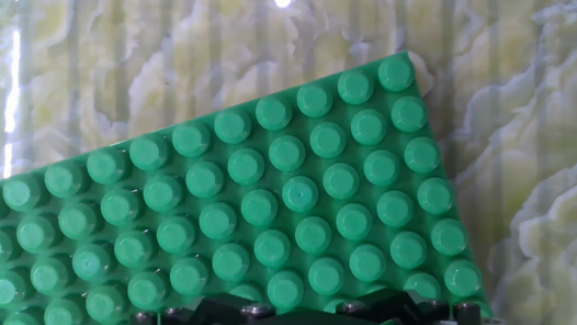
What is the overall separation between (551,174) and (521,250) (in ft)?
0.232

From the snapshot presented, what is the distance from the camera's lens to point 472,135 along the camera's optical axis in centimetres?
41.9

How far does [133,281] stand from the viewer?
0.365 meters

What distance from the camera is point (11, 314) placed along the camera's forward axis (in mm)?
375

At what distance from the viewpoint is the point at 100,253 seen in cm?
36.7

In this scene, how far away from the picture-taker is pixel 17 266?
379mm

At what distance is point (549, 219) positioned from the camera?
0.417 metres

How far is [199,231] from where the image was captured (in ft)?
1.219

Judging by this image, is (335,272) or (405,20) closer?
(335,272)

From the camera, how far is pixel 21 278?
0.371 m

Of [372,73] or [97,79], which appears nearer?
[372,73]

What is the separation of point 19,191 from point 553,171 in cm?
42.3

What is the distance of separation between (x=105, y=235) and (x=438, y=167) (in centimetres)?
25.1

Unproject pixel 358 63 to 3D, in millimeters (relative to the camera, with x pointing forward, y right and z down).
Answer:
(423, 60, -86)

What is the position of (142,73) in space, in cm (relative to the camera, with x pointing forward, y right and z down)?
(42.9, -12.4, -7.6)

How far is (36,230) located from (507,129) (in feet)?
1.245

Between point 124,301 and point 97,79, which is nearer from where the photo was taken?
point 124,301

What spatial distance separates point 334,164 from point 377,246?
69 mm

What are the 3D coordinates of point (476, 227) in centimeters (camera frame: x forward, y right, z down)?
(42.0, 16.2, 5.6)

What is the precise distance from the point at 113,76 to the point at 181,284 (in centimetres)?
18.8

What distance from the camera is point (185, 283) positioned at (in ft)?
1.195
